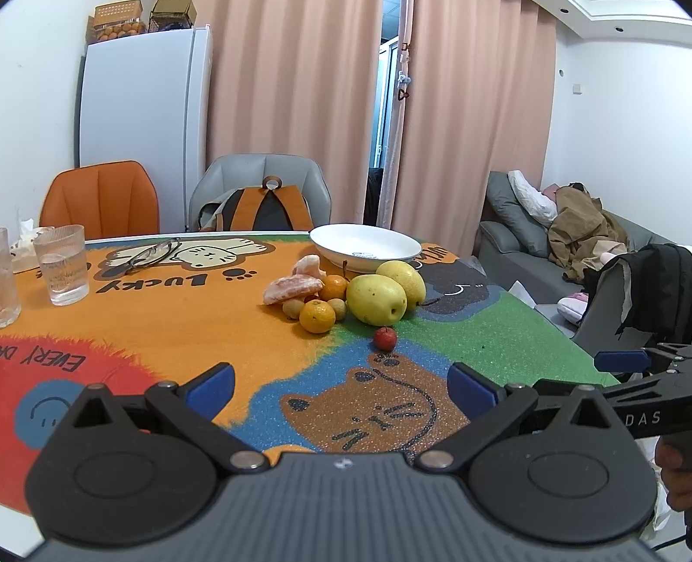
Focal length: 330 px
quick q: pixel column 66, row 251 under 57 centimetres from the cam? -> yes
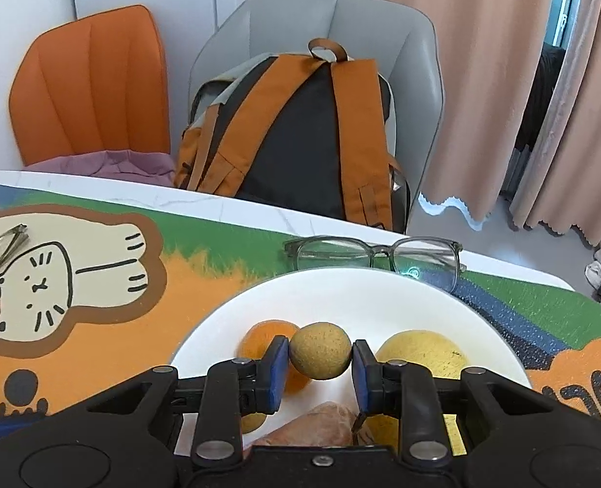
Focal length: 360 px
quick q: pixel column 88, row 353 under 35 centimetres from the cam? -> yes
